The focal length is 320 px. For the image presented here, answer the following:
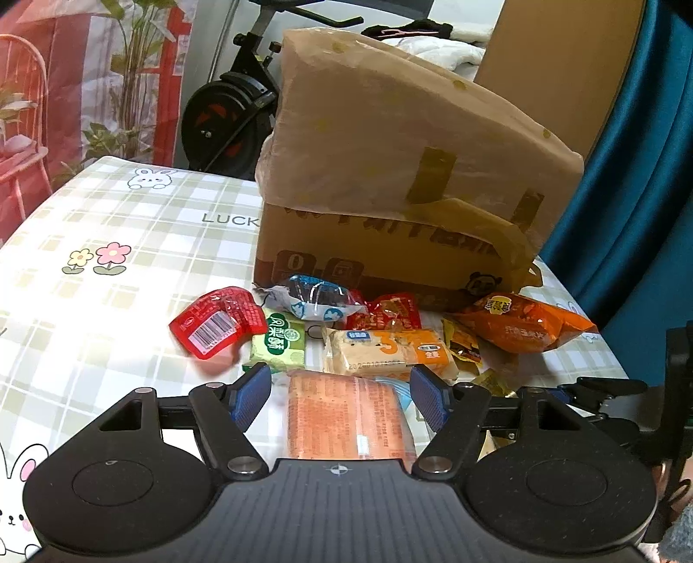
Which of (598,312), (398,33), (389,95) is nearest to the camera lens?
(389,95)

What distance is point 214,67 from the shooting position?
117.8 centimetres

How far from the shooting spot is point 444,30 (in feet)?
2.258

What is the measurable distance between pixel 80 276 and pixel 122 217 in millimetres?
115

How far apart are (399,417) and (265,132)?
120.6 cm

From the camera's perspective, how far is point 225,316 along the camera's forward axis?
247mm

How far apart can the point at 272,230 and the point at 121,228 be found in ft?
0.722

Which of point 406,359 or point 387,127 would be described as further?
point 406,359

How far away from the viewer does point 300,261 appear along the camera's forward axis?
0.955ft

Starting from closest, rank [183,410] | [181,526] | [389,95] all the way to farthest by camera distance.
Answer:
[181,526] → [183,410] → [389,95]

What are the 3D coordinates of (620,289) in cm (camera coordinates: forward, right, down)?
(49.9, 55.5, -0.9)

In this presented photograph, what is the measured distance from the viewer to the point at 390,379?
0.245 meters

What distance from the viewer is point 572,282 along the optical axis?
2.039 ft

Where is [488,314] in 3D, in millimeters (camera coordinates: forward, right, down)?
(305, 137, 21)

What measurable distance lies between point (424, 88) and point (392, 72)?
2.6 cm

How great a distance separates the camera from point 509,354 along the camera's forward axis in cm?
35.5

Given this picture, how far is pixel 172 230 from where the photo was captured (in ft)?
1.104

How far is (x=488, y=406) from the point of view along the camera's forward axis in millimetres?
86

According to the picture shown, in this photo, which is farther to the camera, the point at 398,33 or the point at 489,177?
the point at 398,33

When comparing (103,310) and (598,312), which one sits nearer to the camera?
(103,310)

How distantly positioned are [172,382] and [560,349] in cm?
48.5

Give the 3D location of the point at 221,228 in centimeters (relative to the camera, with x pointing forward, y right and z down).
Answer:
(36.5, -16.2, -8.0)

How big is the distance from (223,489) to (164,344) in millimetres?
225
